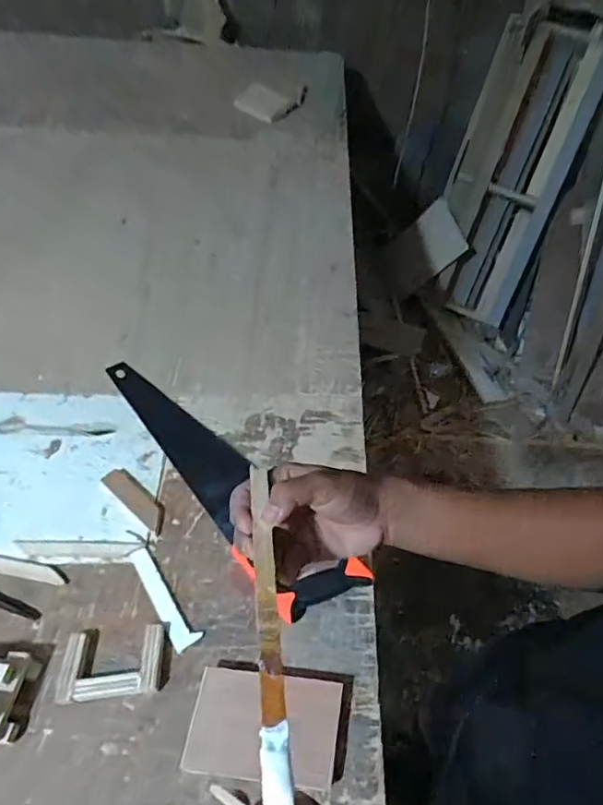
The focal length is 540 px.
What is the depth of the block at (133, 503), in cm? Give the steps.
Edges: (104, 476), (160, 532)
Physical size ≈ 10.8 cm
Size in the image = √((160 - 104)² + (532 - 476)²) = 79 px
Depth = focal length × physical size / size in the image = 540 × 10.8 / 79 = 73.8 cm
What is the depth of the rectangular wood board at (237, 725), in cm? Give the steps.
Edges: (190, 720), (337, 739)
Physical size ≈ 15.6 cm
Size in the image = √((337 - 190)² + (739 - 720)²) = 148 px
Depth = focal length × physical size / size in the image = 540 × 15.6 / 148 = 56.9 cm
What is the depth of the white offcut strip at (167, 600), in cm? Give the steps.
Edges: (132, 553), (192, 645)
Physical size ≈ 13.3 cm
Size in the image = √((192 - 132)² + (645 - 553)²) = 110 px
Depth = focal length × physical size / size in the image = 540 × 13.3 / 110 = 65.3 cm
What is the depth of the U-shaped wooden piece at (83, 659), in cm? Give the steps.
Edges: (60, 669), (163, 660)
Physical size ≈ 11.5 cm
Size in the image = √((163 - 60)² + (669 - 660)²) = 103 px
Depth = focal length × physical size / size in the image = 540 × 11.5 / 103 = 60.3 cm
